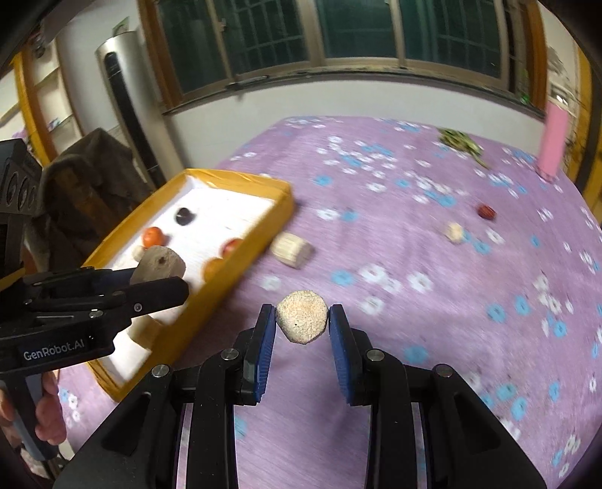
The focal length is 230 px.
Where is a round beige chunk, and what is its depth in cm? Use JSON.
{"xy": [301, 313], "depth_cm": 11.6}
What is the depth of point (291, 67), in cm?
107.1
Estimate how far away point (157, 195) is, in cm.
32.8
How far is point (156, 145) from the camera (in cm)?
141.9
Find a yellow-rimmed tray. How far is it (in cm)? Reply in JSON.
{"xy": [174, 338], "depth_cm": 17.0}
